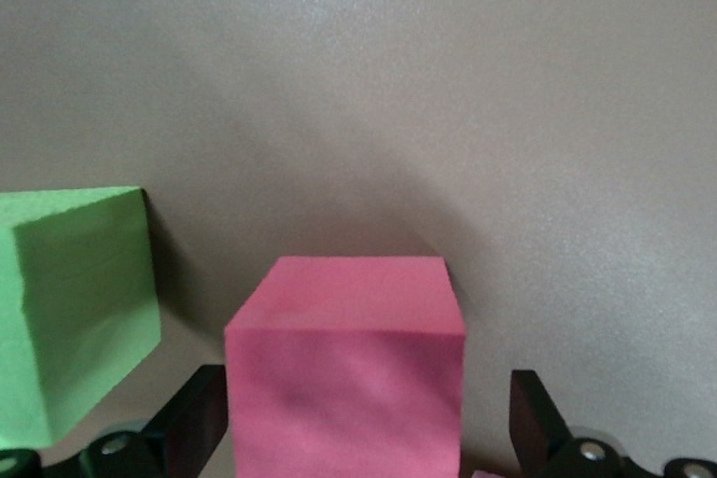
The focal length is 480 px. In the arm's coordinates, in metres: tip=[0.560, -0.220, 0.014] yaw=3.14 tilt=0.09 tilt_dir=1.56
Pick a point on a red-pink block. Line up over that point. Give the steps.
Red-pink block: at (347, 346)
Where the gripper would land: (369, 394)
Offset right in the image ≈ -0.001 m
Offset up in the image ≈ 0.037 m
Image right, in the arm's axes = (cos(yaw), sin(yaw)) = (cos(3.14), sin(3.14)) = (-1.000, 0.002)
Image up, in the arm's axes = (-sin(yaw), cos(yaw)) = (-0.002, -1.000)
Move = offset right × image right + offset up × image up = -0.001 × (-1.000, 0.002) + 0.037 × (-0.002, -1.000) = (0.001, -0.037) m
Target = tip + move = (0.560, -0.220) + (0.001, -0.037) = (0.561, -0.257) m
Distance to move = √(0.001² + (-0.037)²) = 0.037 m
Lined up to begin with (within 0.02 m)? 0.037 ≥ 0.02, so no
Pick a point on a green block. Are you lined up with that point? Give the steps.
Green block: at (79, 319)
Where the gripper would land: (369, 394)
Offset right in the image ≈ -0.080 m
Offset up in the image ≈ 0.038 m
Image right, in the arm's axes = (cos(yaw), sin(yaw)) = (cos(3.14), sin(3.14)) = (-1.000, 0.002)
Image up, in the arm's axes = (-sin(yaw), cos(yaw)) = (-0.002, -1.000)
Move = offset right × image right + offset up × image up = -0.080 × (-1.000, 0.002) + 0.038 × (-0.002, -1.000) = (0.080, -0.038) m
Target = tip + move = (0.560, -0.220) + (0.080, -0.038) = (0.640, -0.258) m
Distance to move = √(0.080² + (-0.038)²) = 0.089 m
Lined up (within 0.02 m)? 0.089 ≥ 0.02, so no
